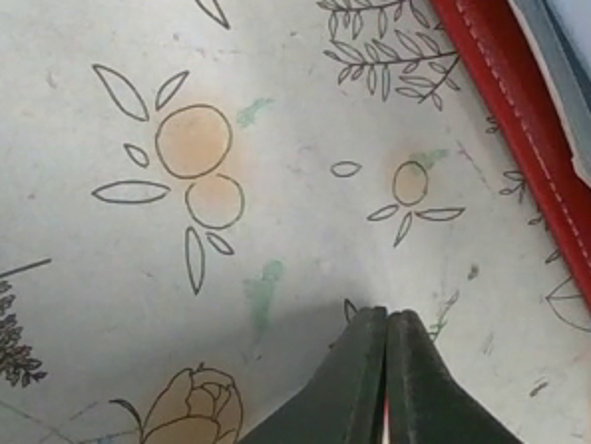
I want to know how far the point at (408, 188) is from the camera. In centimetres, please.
15.6 centimetres
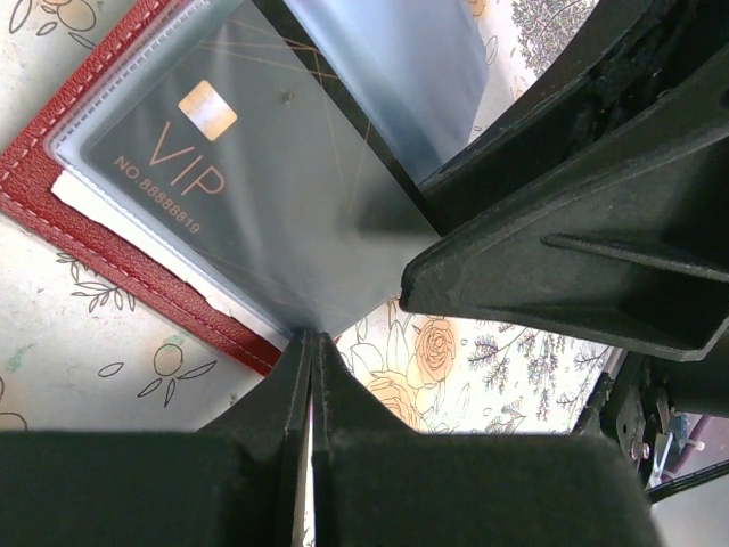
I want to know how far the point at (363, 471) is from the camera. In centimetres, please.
3.4 centimetres
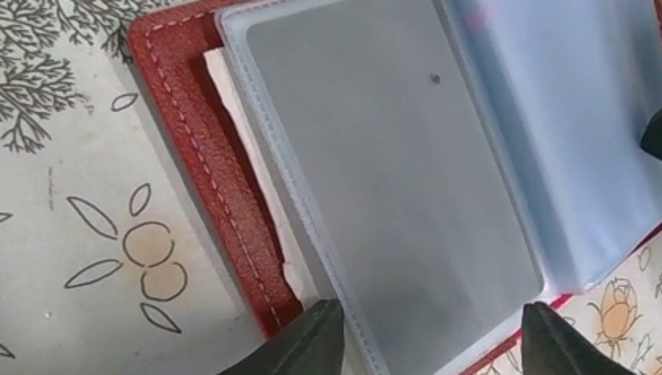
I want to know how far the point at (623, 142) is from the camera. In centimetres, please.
18.7 centimetres
